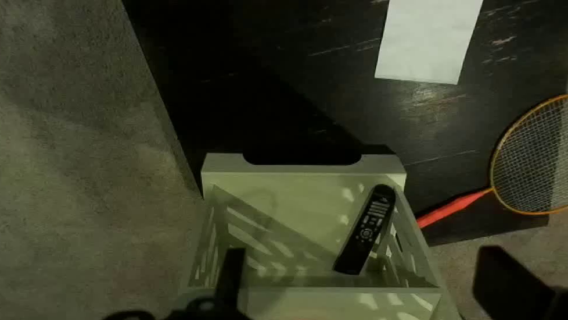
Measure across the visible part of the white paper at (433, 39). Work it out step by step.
Real span ~ 16.6 cm
Endpoints: (382, 35), (469, 42)
Span in pixels = sqrt((469 - 382)**2 + (42 - 35)**2) = 87 px
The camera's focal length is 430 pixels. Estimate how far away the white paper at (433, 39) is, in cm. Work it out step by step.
Distance from the camera = focal length * real span / span in pixels = 430 * 16.6 / 87 = 82.0 cm
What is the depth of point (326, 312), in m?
0.639
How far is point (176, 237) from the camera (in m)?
1.621
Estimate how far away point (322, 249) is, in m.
0.961
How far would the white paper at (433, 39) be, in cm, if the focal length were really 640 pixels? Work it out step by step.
Distance from the camera = focal length * real span / span in pixels = 640 * 16.6 / 87 = 122.1 cm
